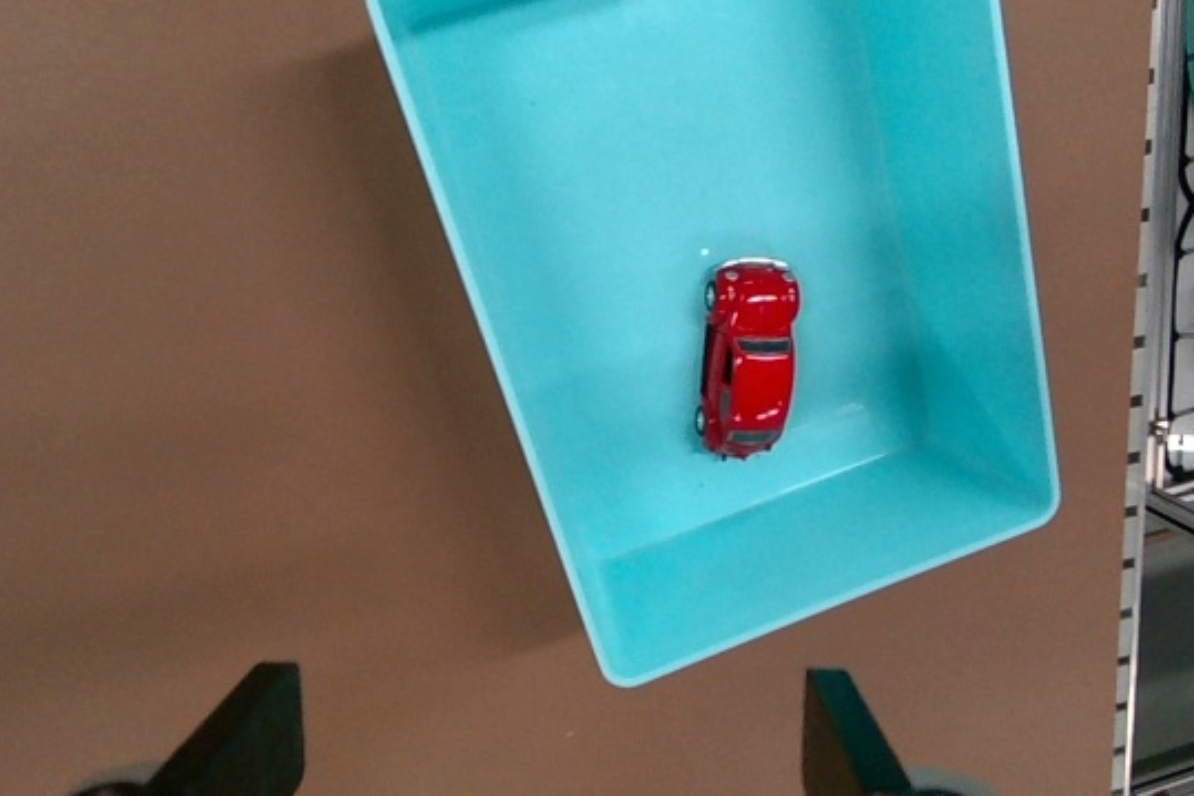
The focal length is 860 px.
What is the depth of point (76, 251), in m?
0.387
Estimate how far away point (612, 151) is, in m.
0.427
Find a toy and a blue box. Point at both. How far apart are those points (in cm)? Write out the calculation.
Toy: at (752, 293), depth ≈ 44.1 cm
Blue box: at (667, 78), depth ≈ 42.3 cm
Difference in the image plane ≈ 11.4 cm
Depth difference = 44.1 − 42.3 = 1.8 cm
Distance = √(difference in the image plane² + depth difference²) = √(11.4² + 1.8²) = 11.5 cm
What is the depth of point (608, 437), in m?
0.469
